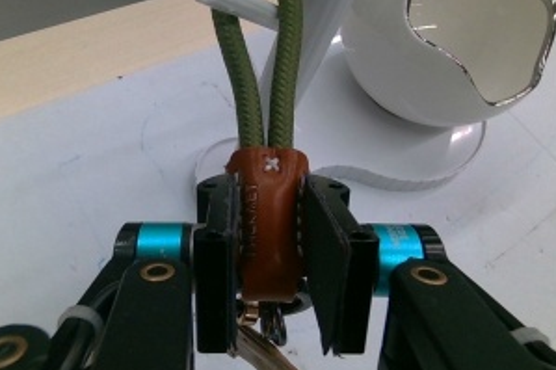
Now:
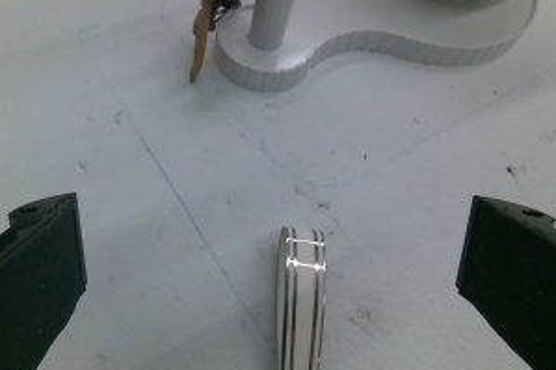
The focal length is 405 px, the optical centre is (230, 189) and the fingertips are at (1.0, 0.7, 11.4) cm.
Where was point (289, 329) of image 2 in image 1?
out of view
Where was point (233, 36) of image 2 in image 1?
[213, 167]
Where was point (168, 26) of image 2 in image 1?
[148, 156]
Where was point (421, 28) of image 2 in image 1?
[383, 160]
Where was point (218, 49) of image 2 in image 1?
[194, 182]
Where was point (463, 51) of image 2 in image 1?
[421, 183]
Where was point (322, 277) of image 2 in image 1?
out of view
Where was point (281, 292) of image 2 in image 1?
out of view
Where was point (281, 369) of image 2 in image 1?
out of view
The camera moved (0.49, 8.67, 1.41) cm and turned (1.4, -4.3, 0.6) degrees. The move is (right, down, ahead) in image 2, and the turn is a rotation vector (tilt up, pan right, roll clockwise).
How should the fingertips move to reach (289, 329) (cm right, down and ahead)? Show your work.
In image 1: out of view, so can't triangulate
Depth by eye ≈ 15.9 cm
Right of the camera = (x - centre x) * depth / focal length = (289 - 230) * 15.9 / 405 = 2.3 cm
Down from the camera = (y - centre y) * depth / focal length = (329 - 189) * 15.9 / 405 = 5.5 cm
From the fingertips = (right, down, depth) - fingertips = (2.3, 5.5, 15.9) - (1.0, 0.7, 11.4) = (1.3, 4.8, 4.5) cm
Between the fingers? no
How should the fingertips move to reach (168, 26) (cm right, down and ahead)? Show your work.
In image 1: (148, 156)
Lens distortion: small
Without the rotation = (148, 156) rotated by (-1.4, 4.3, -0.6) degrees = (179, 167)
Parallax in y = 167 - 26 = 141 px
Pixels from centre = 167 - 189 = -22 px
Depth = (focal length * move down - pixels from centre * move ahead) / parallax = (405 * 8.67 - (-22) * 1.41) / 141 = (3511.35 - (-31.02)) / 141 = 3542.37 / 141 = 25.1 cm
Right of the camera = (x - centre x) * depth / focal length = (168 - 230) * 25.1 / 405 = -3.8 cm
Down from the camera = (y - centre y) * depth / focal length = (26 - 189) * 25.1 / 405 = -10.1 cm
From the fingertips = (right, down, depth) - fingertips = (-3.8, -10.1, 25.1) - (1.0, 0.7, 11.4) = (-4.8, -10.8, 13.7) cm
Between the fingers? no
